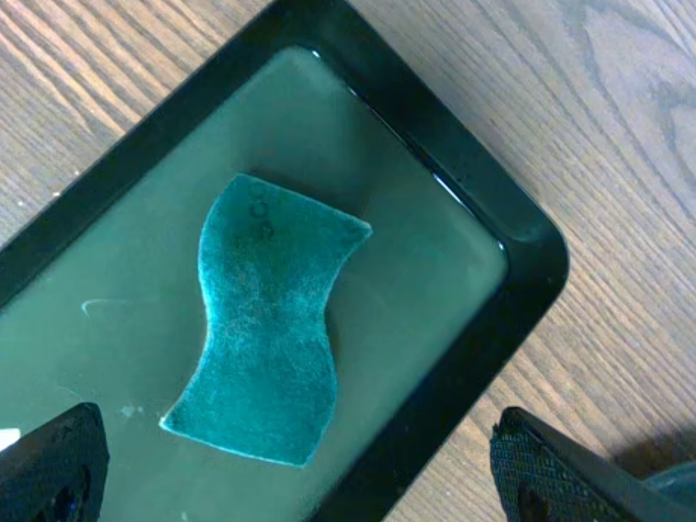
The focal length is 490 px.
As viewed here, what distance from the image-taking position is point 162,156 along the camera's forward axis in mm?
223

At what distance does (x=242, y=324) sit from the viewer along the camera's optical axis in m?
0.204

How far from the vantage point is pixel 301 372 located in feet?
0.693

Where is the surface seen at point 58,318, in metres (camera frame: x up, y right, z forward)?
(-0.026, -0.129, 0.207)

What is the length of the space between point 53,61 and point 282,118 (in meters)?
0.110

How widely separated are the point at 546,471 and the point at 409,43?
0.244 metres

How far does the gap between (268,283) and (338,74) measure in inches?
4.66

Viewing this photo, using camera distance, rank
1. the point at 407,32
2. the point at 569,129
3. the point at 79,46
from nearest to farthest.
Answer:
1. the point at 79,46
2. the point at 407,32
3. the point at 569,129

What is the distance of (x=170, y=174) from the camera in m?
0.226

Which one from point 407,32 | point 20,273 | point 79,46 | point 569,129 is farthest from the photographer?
point 569,129

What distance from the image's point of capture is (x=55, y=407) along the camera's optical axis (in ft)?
0.671

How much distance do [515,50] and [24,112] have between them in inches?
10.29

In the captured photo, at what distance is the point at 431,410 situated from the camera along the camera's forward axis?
9.53 inches

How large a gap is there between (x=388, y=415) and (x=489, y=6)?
234 millimetres

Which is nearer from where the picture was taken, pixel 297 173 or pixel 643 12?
pixel 297 173

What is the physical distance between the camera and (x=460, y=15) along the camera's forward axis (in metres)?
0.281

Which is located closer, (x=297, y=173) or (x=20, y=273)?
(x=20, y=273)

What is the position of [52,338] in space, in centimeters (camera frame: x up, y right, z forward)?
(-3.4, -13.1, 20.5)

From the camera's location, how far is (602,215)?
30.4 cm

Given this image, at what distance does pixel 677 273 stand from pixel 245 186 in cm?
27.0

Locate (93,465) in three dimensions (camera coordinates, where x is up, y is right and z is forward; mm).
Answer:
(-39, -48, 88)

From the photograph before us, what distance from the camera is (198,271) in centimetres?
20.7

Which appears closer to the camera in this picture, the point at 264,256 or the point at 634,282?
the point at 264,256
